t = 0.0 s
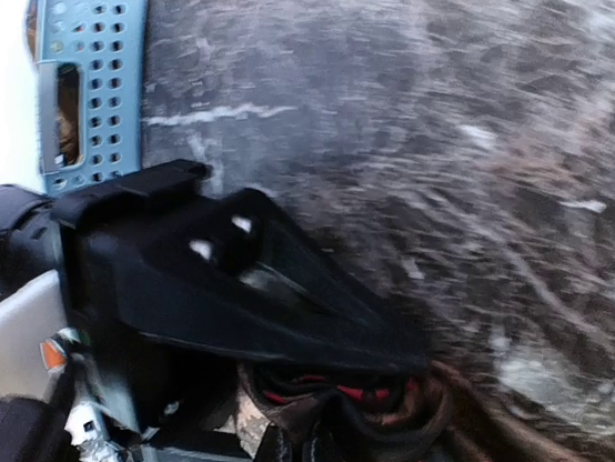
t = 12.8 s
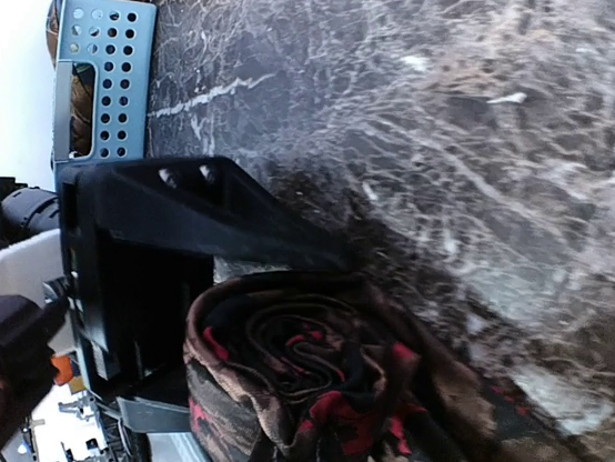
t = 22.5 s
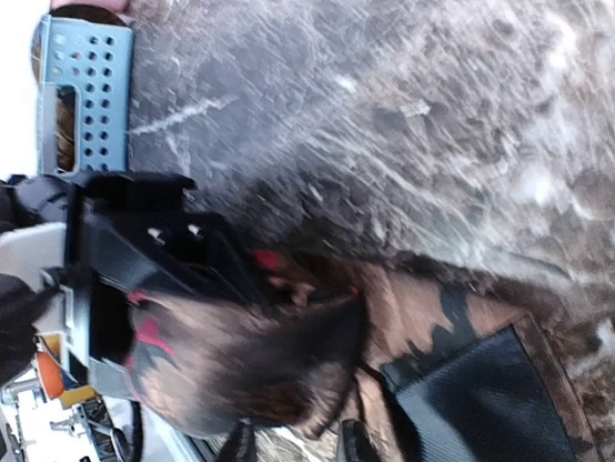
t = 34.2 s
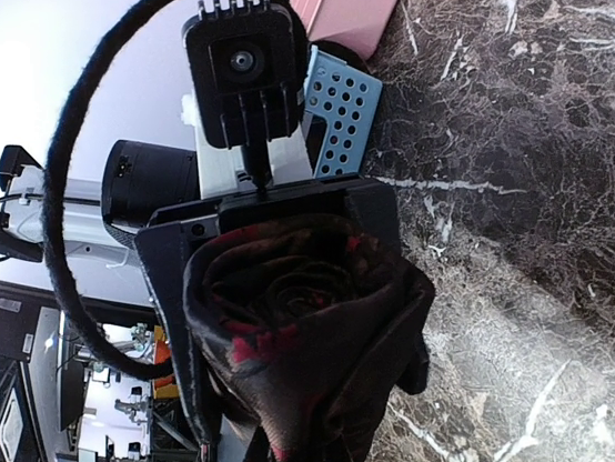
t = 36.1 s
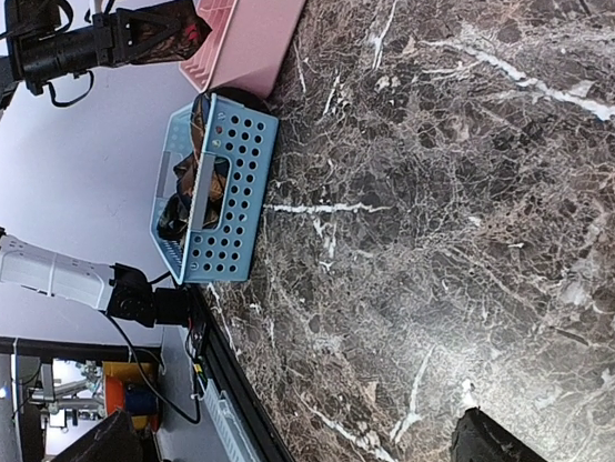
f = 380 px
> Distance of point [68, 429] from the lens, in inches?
120.6
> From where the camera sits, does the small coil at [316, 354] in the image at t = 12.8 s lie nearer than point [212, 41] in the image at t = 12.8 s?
Yes
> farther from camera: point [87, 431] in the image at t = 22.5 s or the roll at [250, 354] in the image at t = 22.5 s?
point [87, 431] in the image at t = 22.5 s
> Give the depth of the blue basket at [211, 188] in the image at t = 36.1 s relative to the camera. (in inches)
15.6
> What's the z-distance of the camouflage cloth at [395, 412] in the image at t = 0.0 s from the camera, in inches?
3.7
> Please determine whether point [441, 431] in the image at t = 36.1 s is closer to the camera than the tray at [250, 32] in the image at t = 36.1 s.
Yes
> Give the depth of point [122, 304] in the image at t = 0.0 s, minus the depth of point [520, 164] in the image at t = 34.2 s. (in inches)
-4.7
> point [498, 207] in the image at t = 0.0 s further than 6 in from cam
No
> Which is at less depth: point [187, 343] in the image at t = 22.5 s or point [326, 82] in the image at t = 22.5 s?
point [187, 343] in the image at t = 22.5 s
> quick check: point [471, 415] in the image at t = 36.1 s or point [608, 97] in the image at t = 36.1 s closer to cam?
point [471, 415] in the image at t = 36.1 s
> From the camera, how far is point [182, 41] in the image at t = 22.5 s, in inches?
8.5
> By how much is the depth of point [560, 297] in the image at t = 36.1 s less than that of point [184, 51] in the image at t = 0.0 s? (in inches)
2.1
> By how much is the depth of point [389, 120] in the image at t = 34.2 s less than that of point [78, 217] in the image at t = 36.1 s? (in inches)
13.0
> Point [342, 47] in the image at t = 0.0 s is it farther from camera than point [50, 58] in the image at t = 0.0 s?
No
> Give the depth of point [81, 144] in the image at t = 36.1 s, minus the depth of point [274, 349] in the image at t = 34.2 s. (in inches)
21.9
